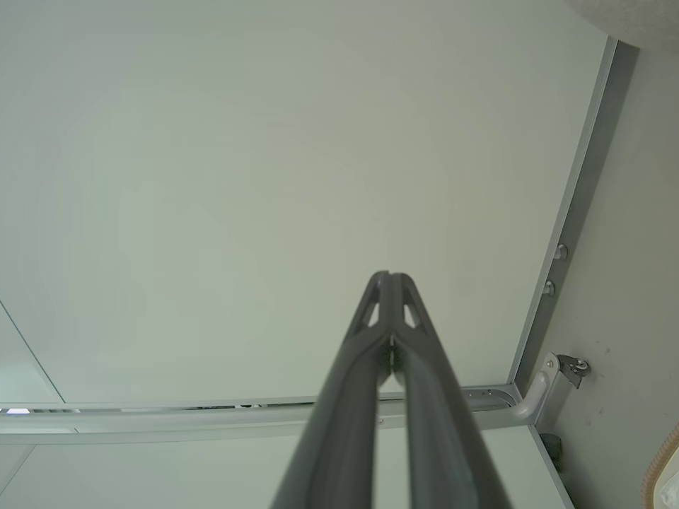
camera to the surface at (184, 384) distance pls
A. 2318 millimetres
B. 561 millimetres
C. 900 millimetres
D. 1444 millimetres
C. 900 millimetres
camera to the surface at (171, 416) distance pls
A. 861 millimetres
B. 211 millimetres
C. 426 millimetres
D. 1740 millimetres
A. 861 millimetres
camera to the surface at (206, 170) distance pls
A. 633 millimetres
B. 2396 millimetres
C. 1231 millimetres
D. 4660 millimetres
A. 633 millimetres
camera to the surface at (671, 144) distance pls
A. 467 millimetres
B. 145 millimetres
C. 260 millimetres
A. 467 millimetres
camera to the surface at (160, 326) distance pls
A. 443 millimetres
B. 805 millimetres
B. 805 millimetres
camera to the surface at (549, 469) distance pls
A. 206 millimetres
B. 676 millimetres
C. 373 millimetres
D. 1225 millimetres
B. 676 millimetres
